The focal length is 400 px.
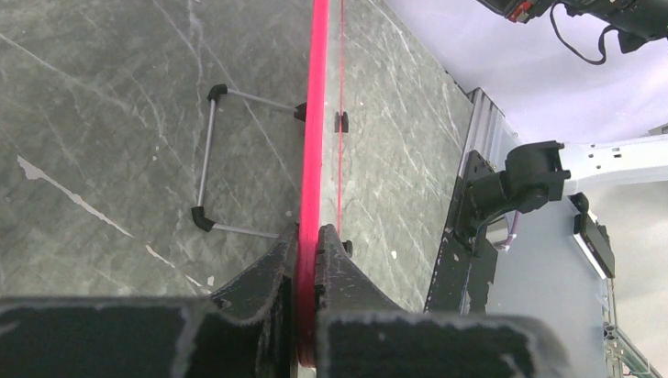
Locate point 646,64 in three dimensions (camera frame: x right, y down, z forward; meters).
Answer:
(0.549, -0.218, 0.693)

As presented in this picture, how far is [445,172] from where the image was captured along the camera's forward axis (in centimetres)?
64.9

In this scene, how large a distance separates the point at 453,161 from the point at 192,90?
1.472ft

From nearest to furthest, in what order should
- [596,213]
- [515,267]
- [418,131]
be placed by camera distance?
[418,131] < [515,267] < [596,213]

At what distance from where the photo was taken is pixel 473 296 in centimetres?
57.8

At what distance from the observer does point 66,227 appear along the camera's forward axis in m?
0.294

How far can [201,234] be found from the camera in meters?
0.358

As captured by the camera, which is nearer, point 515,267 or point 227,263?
point 227,263

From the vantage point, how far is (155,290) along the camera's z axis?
31.9cm

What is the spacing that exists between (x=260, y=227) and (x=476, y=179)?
432 millimetres

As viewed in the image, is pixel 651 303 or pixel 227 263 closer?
pixel 227 263

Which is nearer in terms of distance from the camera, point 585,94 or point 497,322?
point 497,322

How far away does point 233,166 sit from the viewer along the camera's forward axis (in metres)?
0.402

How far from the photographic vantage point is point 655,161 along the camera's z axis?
19.80 inches

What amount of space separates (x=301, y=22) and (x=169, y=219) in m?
0.339

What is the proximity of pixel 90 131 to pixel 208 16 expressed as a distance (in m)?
0.198

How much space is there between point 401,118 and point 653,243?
2.970 feet

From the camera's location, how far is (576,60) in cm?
72.7

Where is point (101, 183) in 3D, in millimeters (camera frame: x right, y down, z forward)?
(-190, -5, 318)

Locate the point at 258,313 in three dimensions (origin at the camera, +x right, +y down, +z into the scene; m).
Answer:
(-0.013, 0.022, 0.070)

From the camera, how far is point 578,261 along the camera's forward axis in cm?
87.7

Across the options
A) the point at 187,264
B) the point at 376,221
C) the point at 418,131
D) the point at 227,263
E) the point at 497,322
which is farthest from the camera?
the point at 418,131

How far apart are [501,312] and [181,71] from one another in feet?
1.844
